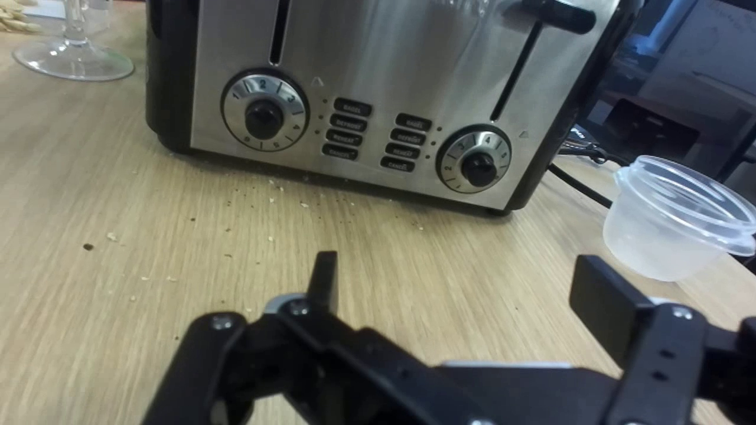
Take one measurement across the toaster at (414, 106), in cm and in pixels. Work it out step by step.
Actual size: about 27.5 cm
Opposite edges: (146, 106), (580, 106)
Size in pixels = 580 - 146 = 434 px
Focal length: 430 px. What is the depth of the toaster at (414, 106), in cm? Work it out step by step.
Depth = focal length * actual size / size in pixels = 430 * 27.5 / 434 = 27.2 cm
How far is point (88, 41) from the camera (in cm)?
35.4
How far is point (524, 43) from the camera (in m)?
0.253
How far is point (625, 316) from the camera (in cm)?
12.9
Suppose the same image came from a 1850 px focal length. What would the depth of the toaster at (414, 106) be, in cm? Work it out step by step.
Depth = focal length * actual size / size in pixels = 1850 * 27.5 / 434 = 117.2 cm
